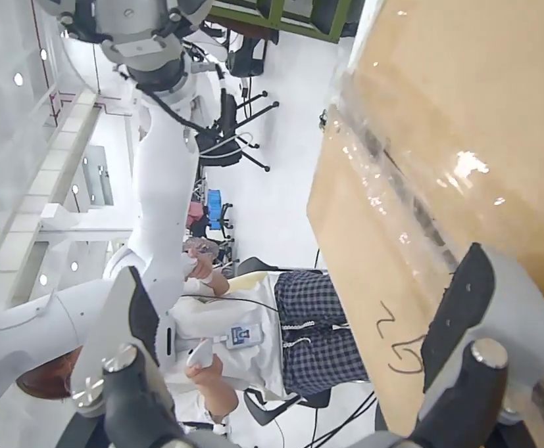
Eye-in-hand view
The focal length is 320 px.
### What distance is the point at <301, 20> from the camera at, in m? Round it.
1.71

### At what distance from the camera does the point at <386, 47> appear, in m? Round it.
0.18

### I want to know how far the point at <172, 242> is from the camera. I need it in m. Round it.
0.50

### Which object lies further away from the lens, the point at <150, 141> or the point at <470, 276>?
point at <150, 141>

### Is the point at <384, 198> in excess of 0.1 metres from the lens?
Yes.

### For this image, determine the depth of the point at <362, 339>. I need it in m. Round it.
0.21

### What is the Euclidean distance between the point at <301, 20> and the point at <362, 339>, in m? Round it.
1.90

